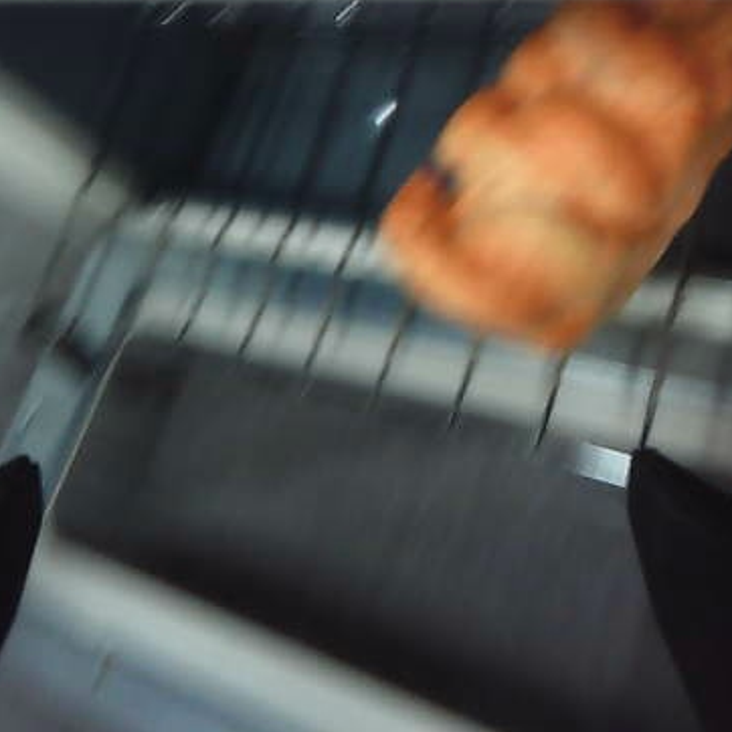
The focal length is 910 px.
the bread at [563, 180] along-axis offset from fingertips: 9 centimeters.
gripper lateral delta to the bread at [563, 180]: Right by 5 centimeters.
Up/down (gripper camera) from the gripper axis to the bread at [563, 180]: Up.
